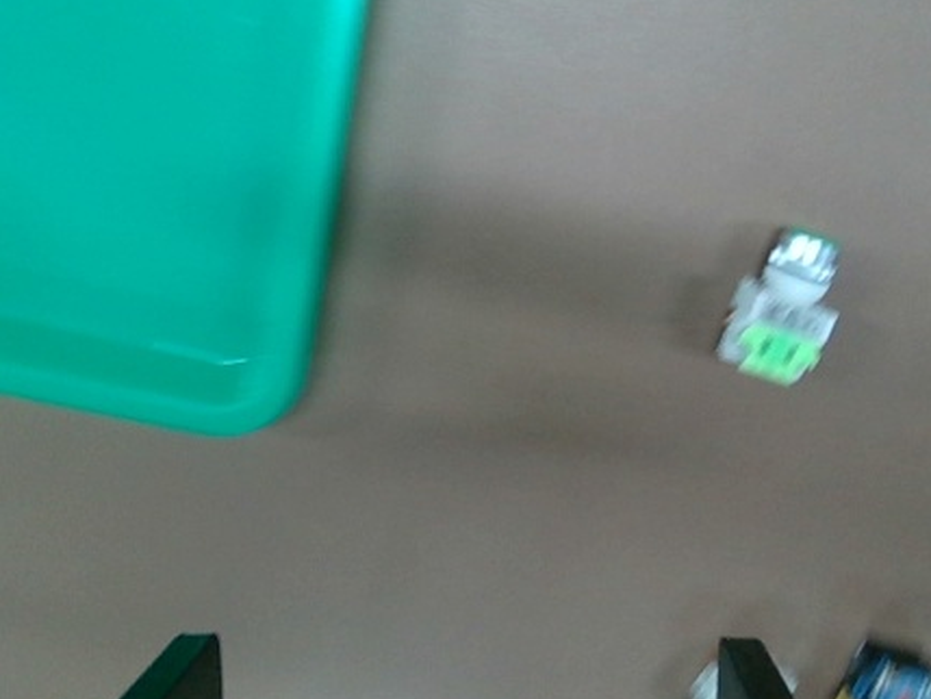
[request] Relative to the gripper's current aim, how far over and up or down is the green tray at (x=87, y=111), in cm?
[reply] 17.5 left; 14.0 up
[request] Relative to the gripper's current aim, how far over and up or down is the green button at (x=780, y=313), in cm?
[reply] 11.9 right; 5.5 up
[request] How much farther forward along the gripper's axis is the green button at (x=780, y=313) than the fingertips, in cm? Number only.
[reply] 20.3
[request] How much reach is still needed along the approach axis to get level with the green tray at (x=87, y=111), in cm? Number only.
[reply] 20.2
